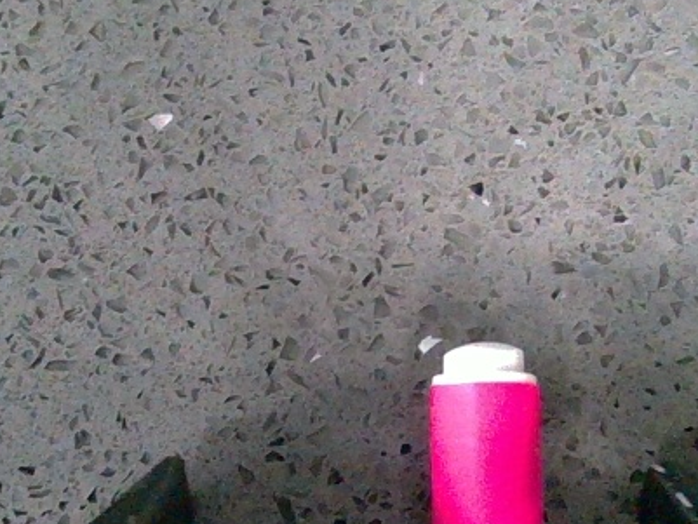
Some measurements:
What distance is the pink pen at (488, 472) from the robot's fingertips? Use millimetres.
15

